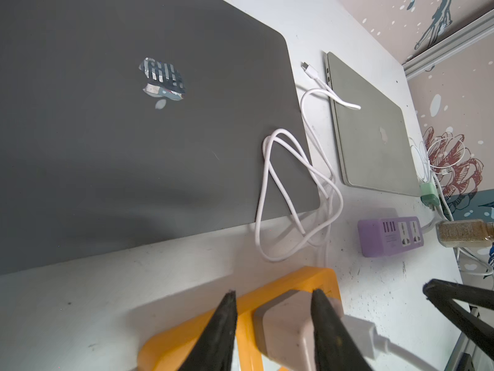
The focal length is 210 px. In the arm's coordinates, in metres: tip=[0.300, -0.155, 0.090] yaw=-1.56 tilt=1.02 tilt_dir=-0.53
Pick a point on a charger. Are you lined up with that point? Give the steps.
Charger: at (285, 324)
Spot straight below the gripper: (205, 286)
Offset right in the picture: about 0.026 m
Offset up in the picture: about -0.016 m
Picture right, in the arm's axes = (cos(yaw), sin(yaw)) = (cos(-1.56), sin(-1.56)) = (0.011, -1.000)
Picture up, in the arm's axes = (-sin(yaw), cos(yaw)) = (1.000, 0.011)
Move = offset right * picture right + offset up * picture up = 0.026 * (0.011, -1.000) + (-0.016) * (1.000, 0.011) = (-0.016, -0.026) m
Goal = tip + move = (0.300, -0.155) + (-0.016, -0.026) = (0.284, -0.181) m
Distance to move = sqrt((-0.016)^2 + (-0.026)^2) = 0.031 m
Lined up (within 0.02 m)? 0.031 >= 0.02, so no
